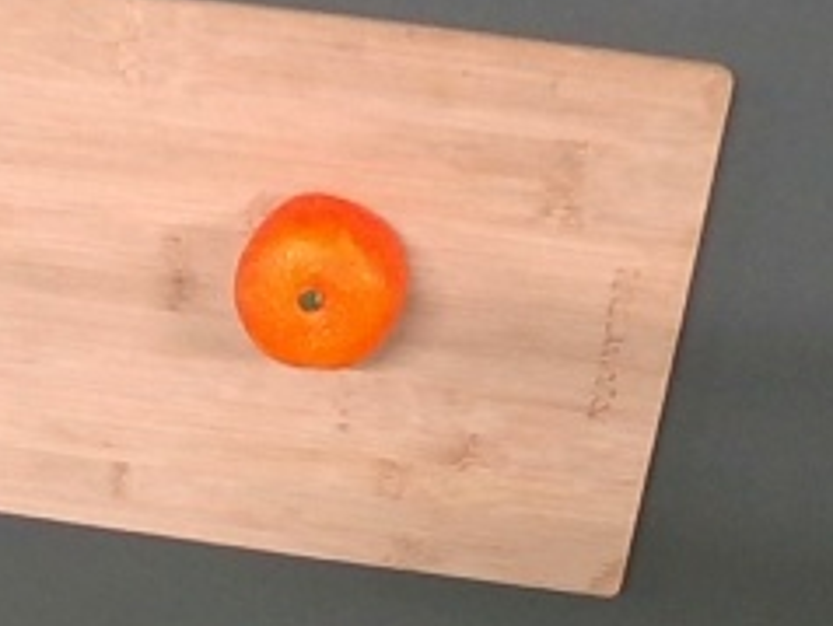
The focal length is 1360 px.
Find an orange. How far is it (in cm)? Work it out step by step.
Position in the image: (320, 281)
Edges: (294, 364), (348, 202)
Apparent size = sqrt((348 - 294)^2 + (364 - 202)^2) = 171 px
Actual size ≈ 6.7 cm
Depth = focal length * actual size / apparent size = 1360 * 6.7 / 171 = 53.3 cm
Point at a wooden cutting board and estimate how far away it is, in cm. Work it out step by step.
Position in the image: (103, 134)
Edges: (256, 547), (324, 16)
Apparent size = sqrt((324 - 256)^2 + (547 - 16)^2) = 535 px
Actual size ≈ 23.7 cm
Depth = focal length * actual size / apparent size = 1360 * 23.7 / 535 = 60.2 cm
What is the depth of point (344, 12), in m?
0.546
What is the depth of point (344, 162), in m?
0.555
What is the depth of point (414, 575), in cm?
63.1
